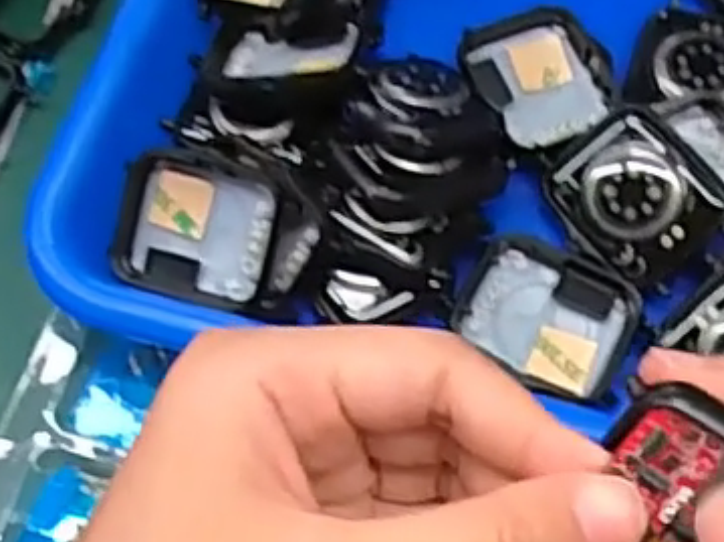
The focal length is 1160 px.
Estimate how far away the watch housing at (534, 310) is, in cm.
29.4
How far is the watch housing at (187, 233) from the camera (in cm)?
29.4
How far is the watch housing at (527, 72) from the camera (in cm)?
32.1
